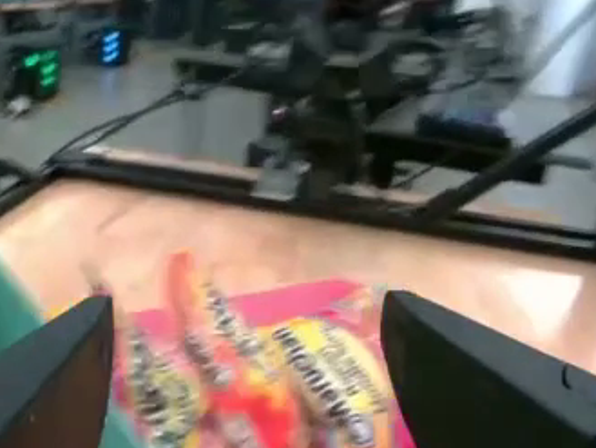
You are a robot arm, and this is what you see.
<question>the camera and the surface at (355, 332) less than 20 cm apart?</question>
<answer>Nope</answer>
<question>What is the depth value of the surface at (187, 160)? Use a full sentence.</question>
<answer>From the lens, the surface at (187, 160) is about 92.6 cm away.</answer>
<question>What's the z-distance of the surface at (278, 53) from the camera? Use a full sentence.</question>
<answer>The surface at (278, 53) appears at a camera distance of 59.2 cm.</answer>
